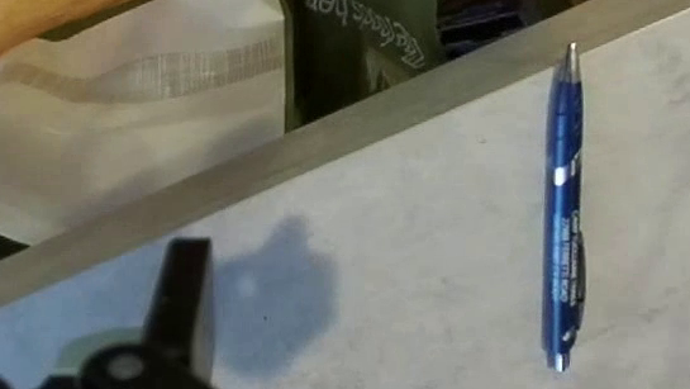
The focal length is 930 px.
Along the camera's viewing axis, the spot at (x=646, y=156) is 39.5 cm out.
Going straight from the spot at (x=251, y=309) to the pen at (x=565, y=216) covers 14.2 cm.
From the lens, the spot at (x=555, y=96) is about 38.3 cm away.
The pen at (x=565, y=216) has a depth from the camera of 39.7 cm.
